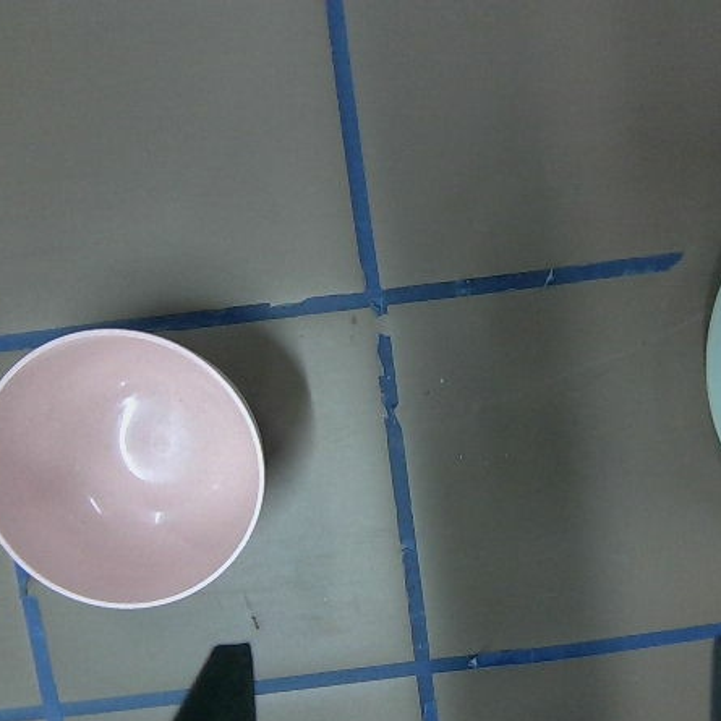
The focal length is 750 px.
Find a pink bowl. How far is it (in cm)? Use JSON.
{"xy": [120, 457], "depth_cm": 44.6}
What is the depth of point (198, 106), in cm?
42.8
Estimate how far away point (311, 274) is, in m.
0.443
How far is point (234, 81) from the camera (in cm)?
42.7
